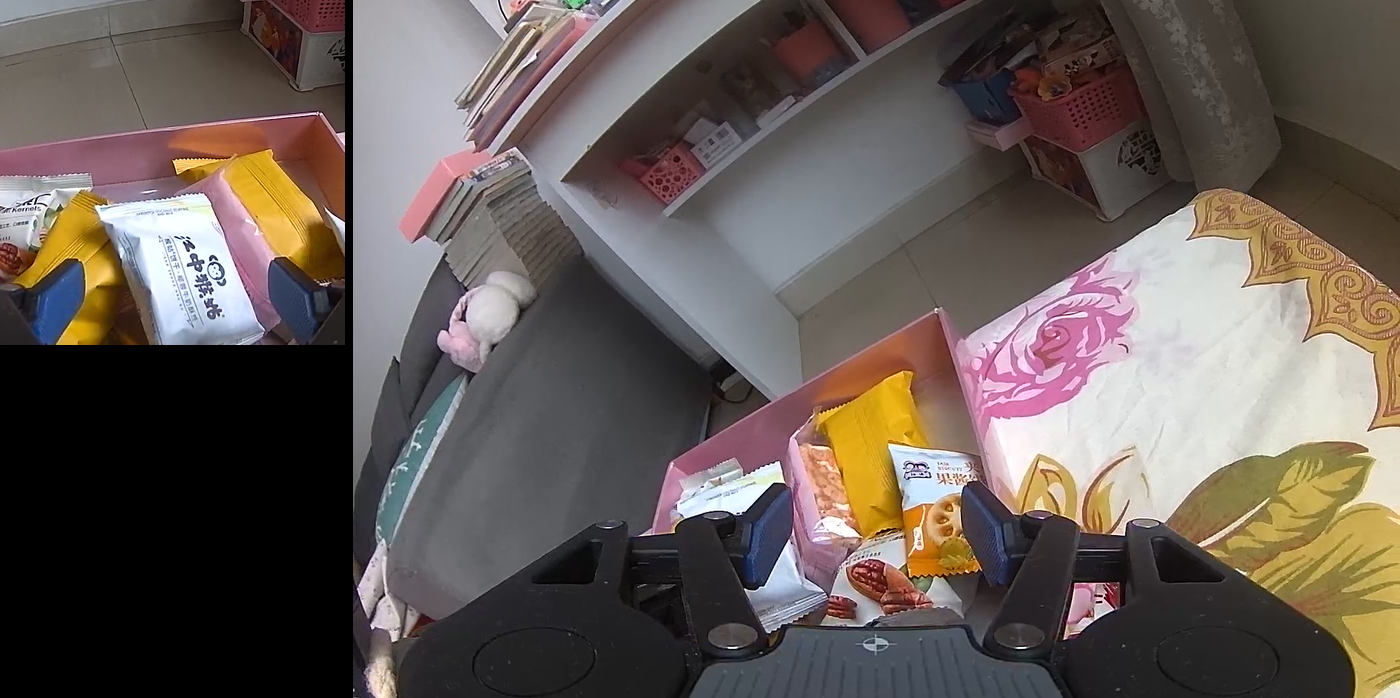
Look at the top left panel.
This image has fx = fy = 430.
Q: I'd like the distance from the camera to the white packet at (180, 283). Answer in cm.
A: approx. 17.8 centimetres
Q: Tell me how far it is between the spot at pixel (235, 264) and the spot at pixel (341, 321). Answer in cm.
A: approx. 12.0 centimetres
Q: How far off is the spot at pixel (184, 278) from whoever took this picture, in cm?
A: approx. 18.0 centimetres
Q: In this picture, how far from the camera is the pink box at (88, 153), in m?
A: approx. 0.283 metres
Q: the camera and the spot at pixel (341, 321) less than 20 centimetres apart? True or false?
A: true
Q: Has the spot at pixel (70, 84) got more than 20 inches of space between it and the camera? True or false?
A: true
